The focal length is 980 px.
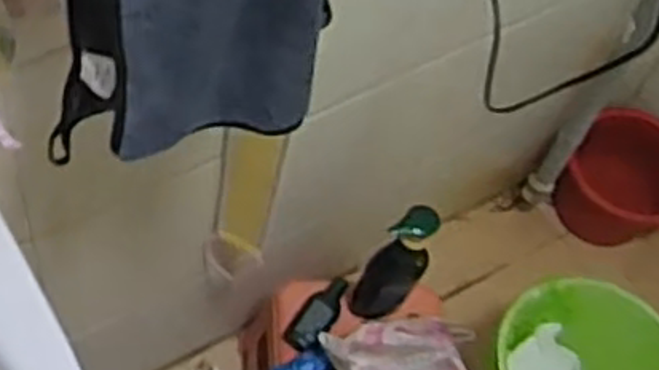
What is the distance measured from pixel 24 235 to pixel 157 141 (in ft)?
1.400

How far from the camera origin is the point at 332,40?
1456 millimetres

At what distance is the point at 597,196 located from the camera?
1.685m

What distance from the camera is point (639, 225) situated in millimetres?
1726

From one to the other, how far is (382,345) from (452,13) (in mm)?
464

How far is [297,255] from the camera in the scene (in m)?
1.707

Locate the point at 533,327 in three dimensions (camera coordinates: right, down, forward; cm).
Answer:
(28.4, 20.1, 148.0)

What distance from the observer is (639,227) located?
173.1 cm

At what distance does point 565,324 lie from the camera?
1.455 meters

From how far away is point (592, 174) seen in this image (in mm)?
1701

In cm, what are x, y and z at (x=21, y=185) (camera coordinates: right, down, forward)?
(-32.4, 0.2, 100.0)

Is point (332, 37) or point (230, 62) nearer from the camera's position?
point (230, 62)

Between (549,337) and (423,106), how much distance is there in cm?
37.4

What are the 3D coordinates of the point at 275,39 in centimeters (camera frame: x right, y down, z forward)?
(-3.7, -9.9, 65.9)

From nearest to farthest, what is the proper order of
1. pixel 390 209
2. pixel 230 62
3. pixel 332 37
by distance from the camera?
pixel 230 62 → pixel 332 37 → pixel 390 209

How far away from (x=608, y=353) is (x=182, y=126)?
918mm

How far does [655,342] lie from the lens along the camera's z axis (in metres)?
1.361

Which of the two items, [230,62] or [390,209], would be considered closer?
[230,62]

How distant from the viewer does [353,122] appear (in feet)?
5.124

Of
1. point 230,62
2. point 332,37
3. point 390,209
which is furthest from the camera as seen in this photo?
point 390,209

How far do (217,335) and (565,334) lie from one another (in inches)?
20.65

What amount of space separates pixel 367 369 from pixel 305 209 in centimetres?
46.1
